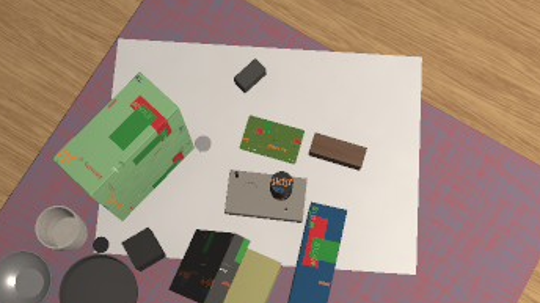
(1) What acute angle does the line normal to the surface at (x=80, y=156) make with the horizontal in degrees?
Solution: 90 deg
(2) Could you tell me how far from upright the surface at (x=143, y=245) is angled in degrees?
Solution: 90 deg
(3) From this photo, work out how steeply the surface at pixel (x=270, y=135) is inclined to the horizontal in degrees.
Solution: 0 deg
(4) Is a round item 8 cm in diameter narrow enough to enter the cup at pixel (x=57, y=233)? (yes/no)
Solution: No
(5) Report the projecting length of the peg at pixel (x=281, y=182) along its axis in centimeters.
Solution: 5 cm
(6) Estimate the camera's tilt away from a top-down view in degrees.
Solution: 14 deg
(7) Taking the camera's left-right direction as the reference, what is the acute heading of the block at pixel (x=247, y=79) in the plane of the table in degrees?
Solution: 44 deg
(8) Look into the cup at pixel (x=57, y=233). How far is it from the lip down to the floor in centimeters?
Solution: 6 cm
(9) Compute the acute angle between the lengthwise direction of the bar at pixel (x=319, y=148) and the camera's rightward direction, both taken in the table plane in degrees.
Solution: 17 deg
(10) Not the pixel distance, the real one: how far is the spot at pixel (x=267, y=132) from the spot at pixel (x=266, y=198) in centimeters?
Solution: 10 cm
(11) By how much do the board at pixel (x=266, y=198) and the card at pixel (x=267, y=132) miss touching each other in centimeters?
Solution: 2 cm
